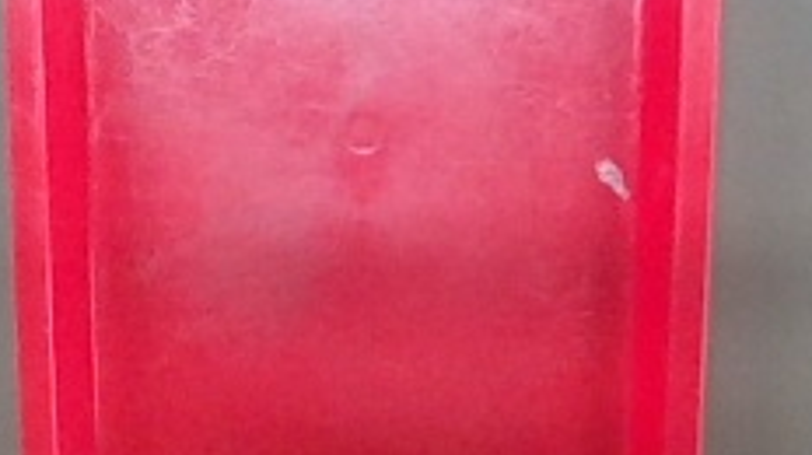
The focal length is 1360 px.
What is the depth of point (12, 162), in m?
0.511
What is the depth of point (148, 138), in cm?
53.8
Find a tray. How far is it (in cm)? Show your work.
Pixel: (362, 26)
Endpoints: (15, 194), (708, 194)
Size in the image = 708 − 15 = 693 px
Actual size ≈ 26.1 cm
Distance from the camera = focal length × actual size / size in the image = 1360 × 26.1 / 693 = 51.2 cm
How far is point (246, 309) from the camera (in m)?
0.548
